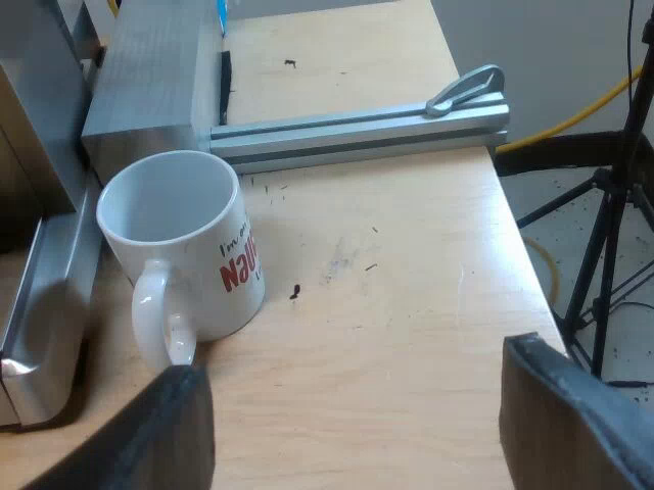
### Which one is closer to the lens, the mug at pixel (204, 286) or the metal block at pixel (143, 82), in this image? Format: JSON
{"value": "mug"}

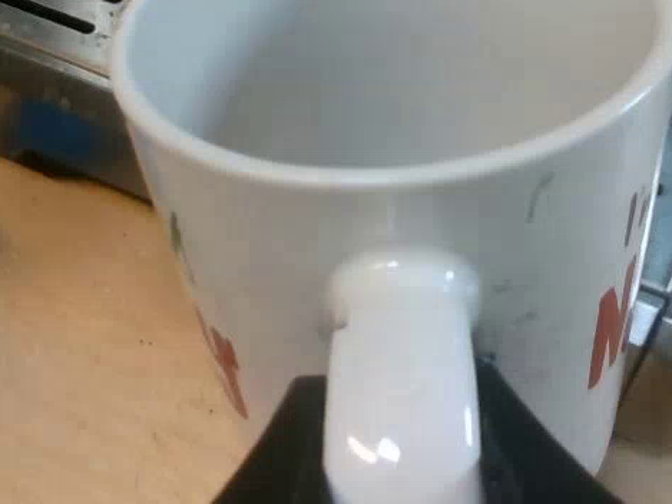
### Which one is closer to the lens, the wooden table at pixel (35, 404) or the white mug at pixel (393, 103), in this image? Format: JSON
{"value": "white mug"}

